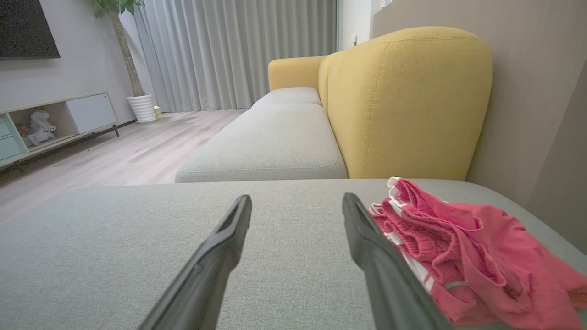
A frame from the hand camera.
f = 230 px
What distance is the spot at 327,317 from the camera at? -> 23.2 cm from the camera.
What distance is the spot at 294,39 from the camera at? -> 337.3 cm from the camera.
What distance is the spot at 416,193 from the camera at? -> 25.3 cm from the camera.
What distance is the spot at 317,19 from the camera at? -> 324.4 cm from the camera.
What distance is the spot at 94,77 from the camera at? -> 262.5 cm from the camera.
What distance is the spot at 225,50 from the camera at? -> 347.0 cm from the camera.
